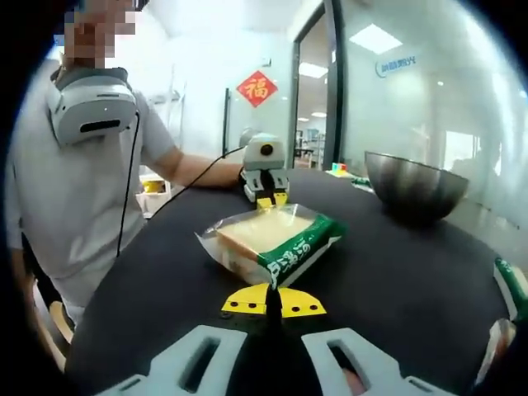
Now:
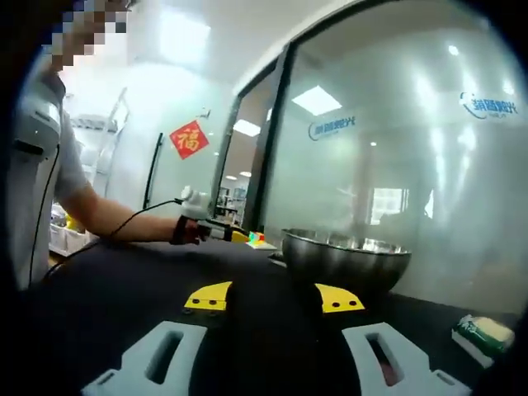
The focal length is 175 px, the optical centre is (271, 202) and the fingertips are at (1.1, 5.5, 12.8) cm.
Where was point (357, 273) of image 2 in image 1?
[425, 187]
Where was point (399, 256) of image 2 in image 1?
[459, 178]
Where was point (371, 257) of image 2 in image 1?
[436, 174]
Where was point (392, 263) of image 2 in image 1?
[452, 184]
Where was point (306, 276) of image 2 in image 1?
[383, 192]
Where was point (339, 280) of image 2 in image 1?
[408, 196]
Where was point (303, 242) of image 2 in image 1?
[382, 158]
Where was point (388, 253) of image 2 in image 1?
[450, 173]
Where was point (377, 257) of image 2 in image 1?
[441, 174]
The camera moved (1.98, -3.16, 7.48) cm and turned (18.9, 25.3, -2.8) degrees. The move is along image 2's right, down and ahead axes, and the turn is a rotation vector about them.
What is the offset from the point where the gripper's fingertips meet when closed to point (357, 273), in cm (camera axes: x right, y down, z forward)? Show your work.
Match in image 1: (425, 187)
Lens distortion: too large to triangulate
Depth ≈ 20.8 cm
Right of the camera ≈ 12.0 cm
Down from the camera ≈ 9.9 cm
From the fingertips = (right, down, depth) - fingertips = (12.0, 9.9, 20.8) - (1.1, 5.5, 12.8) = (10.9, 4.4, 8.0) cm
Would the fingertips close on that exact spot? no
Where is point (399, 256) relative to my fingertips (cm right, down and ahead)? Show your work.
Match in image 1: (459, 178)
Lens distortion: too large to triangulate
Depth ≈ 19.9 cm
Right of the camera ≈ 19.0 cm
Down from the camera ≈ 8.0 cm
From the fingertips = (right, down, depth) - fingertips = (19.0, 8.0, 19.9) - (1.1, 5.5, 12.8) = (17.9, 2.5, 7.1) cm
Would the fingertips close on that exact spot? no
